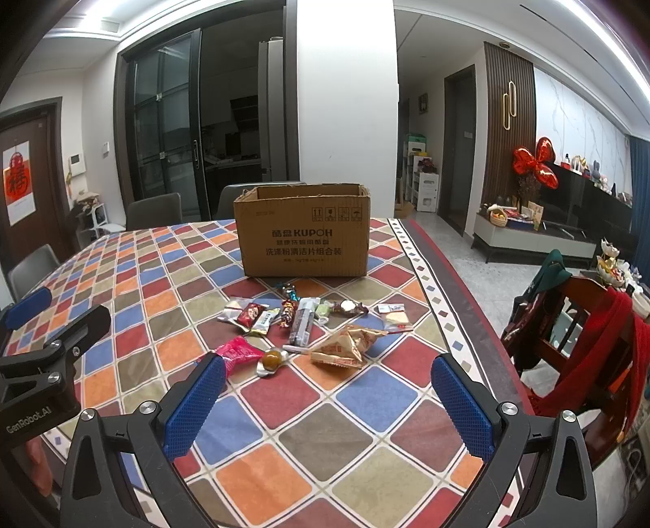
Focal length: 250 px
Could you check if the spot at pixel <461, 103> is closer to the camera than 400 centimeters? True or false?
true
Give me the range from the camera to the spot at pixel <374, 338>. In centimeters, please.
Approximately 28.7 centimeters.
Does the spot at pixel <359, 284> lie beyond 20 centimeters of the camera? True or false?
true
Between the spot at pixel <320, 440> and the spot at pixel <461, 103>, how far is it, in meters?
Close to 3.521 meters.
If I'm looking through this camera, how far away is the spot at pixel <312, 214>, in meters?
It's roughly 0.394 meters from the lens.
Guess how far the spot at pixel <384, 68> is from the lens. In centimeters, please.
Around 104.6 centimeters.
